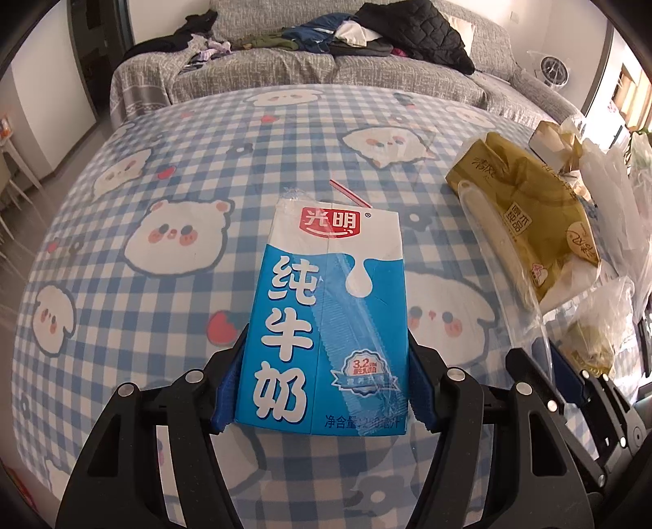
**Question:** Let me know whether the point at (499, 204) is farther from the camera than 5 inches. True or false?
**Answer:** true

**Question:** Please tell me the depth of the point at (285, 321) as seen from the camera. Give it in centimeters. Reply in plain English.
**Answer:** The distance from the camera to the point at (285, 321) is 9.3 centimeters.

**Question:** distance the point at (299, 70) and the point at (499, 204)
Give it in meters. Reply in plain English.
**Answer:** The distance of the point at (299, 70) from the point at (499, 204) is about 0.834 meters.

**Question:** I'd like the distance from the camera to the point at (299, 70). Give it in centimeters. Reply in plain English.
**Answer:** The depth of the point at (299, 70) is 67.0 centimeters.

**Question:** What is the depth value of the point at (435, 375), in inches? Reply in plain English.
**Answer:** In camera coordinates, the point at (435, 375) has a depth of 3.0 inches.

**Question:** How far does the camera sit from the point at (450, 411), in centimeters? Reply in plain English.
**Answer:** Along the camera's viewing axis, the point at (450, 411) is 6.2 centimeters out.

